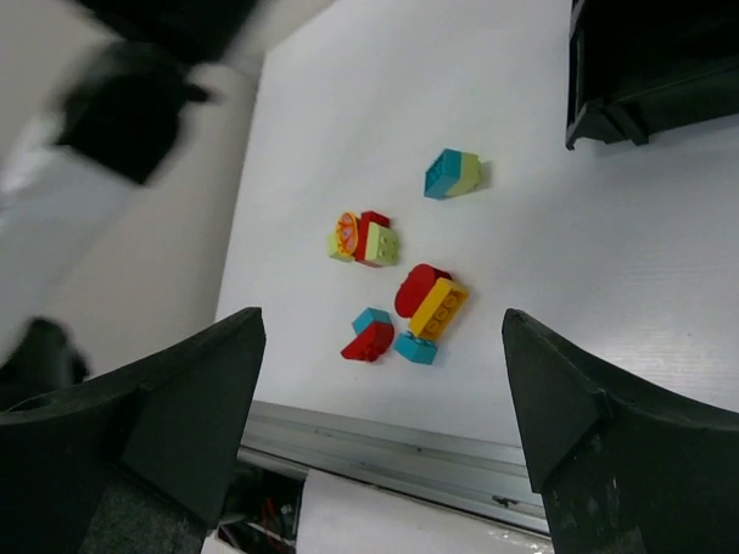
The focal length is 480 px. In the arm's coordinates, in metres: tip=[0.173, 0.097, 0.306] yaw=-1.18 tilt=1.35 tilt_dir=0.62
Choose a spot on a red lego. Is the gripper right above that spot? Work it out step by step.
Red lego: at (423, 277)
Where the gripper would land: (680, 394)
Offset right in the picture ≈ -0.210 m
Offset up in the picture ≈ 0.131 m
Picture right, in the arm's axes = (cos(yaw), sin(yaw)) = (cos(-1.18), sin(-1.18)) = (0.381, -0.925)
Picture up, in the arm's axes = (-sin(yaw), cos(yaw)) = (0.925, 0.381)
Move = offset right * picture right + offset up * picture up = -0.210 * (0.381, -0.925) + 0.131 * (0.925, 0.381) = (0.041, 0.244) m
Target = tip + move = (0.173, 0.097) + (0.041, 0.244) = (0.214, 0.341) m
Length of the move = sqrt(0.041^2 + 0.244^2) = 0.247 m
Lined up (within 0.02 m)? 0.247 >= 0.02, so no
